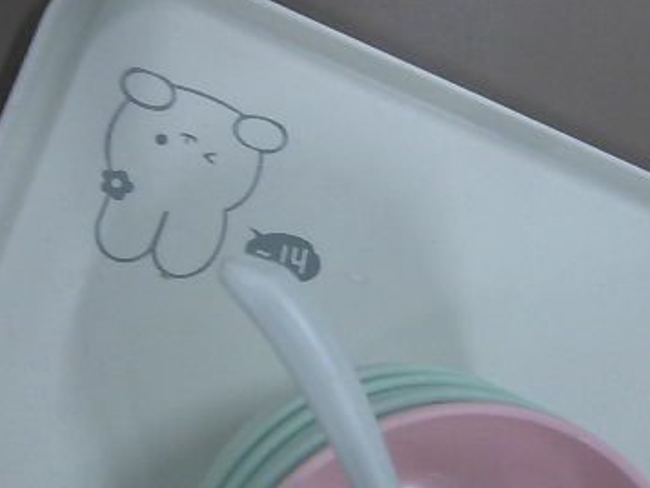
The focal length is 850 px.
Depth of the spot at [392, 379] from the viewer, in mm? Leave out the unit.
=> 272
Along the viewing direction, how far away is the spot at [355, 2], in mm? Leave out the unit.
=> 302
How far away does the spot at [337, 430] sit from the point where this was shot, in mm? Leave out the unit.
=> 247
